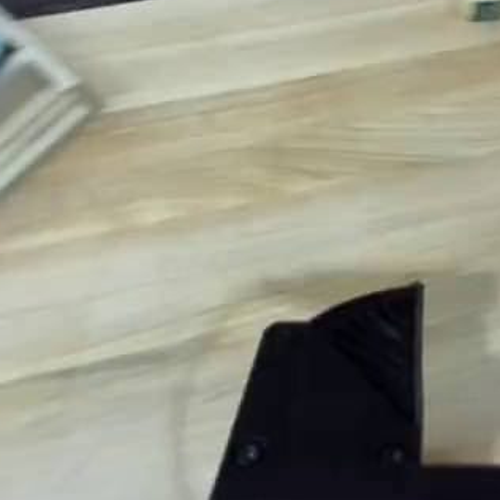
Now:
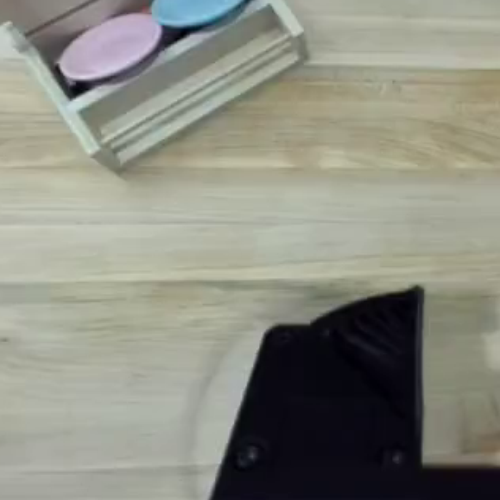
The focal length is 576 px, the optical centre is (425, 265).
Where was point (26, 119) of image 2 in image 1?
out of view
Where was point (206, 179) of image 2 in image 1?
[13, 266]
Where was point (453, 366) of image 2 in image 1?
hidden
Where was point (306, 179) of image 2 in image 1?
[127, 241]
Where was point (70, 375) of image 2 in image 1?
out of view
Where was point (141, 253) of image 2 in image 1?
out of view
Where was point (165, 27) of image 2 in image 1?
out of view
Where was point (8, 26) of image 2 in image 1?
out of view
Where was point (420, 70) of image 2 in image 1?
[232, 94]
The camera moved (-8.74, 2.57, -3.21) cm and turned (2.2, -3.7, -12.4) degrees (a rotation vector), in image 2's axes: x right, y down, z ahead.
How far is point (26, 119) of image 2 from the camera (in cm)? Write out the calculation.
Same point in image 1: out of view, so can't triangulate
Depth by eye ~ 46.5 cm
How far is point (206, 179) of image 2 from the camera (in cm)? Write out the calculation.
Same point in image 1: (13, 266)
Lens distortion: small
Without the rotation = (13, 266) rotated by (-2.2, 3.7, 12.4) degrees = (74, 207)
Parallax in x = 74 - 206 = -132 px
Pixels from centre = 74 - 425 = -351 px
Depth = (focal length * move right - pixels from centre * move ahead) / parallax = (576 * (-8.74) - (-351) * (-3.21)) / (-132) = (-5034.24 - 1126.71) / (-132) = -6160.95 / (-132) = 46.7 cm
